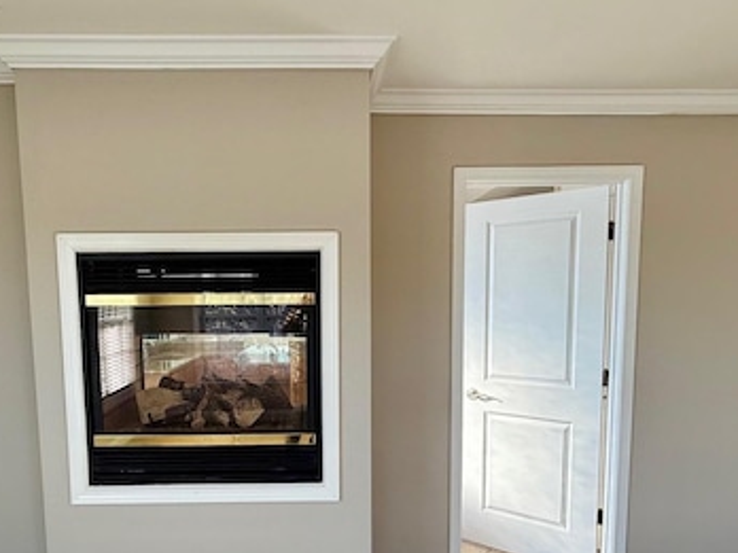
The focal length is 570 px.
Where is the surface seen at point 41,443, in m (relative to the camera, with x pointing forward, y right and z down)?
(2.03, -1.26, 0.65)

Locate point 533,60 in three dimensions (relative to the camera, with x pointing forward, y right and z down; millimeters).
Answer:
(2410, 619, -808)

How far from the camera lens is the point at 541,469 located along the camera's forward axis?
9.94 ft

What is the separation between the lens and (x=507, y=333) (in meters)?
3.16

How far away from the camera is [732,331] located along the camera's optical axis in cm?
282

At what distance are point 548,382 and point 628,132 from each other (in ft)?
4.06

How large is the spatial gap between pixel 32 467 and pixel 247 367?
3.40 feet

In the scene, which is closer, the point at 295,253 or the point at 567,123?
the point at 295,253

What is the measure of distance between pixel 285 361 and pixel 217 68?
3.60 ft

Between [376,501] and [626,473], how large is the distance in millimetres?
1213

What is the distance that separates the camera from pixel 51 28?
6.55 feet

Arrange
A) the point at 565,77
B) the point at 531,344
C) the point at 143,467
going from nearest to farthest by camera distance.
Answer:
the point at 143,467, the point at 565,77, the point at 531,344

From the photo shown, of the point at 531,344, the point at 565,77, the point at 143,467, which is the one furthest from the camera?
the point at 531,344

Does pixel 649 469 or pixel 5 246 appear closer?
pixel 5 246

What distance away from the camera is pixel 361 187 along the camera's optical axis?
2183mm

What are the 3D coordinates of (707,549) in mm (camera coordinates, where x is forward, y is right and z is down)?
(2762, 1640, 1351)

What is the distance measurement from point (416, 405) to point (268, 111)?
1.45m

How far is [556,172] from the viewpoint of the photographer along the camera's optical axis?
2793 mm

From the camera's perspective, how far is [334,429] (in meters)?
2.13

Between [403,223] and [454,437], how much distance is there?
40.8 inches

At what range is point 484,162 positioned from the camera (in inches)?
109

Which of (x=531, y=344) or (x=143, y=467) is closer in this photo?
(x=143, y=467)

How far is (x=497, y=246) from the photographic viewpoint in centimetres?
321
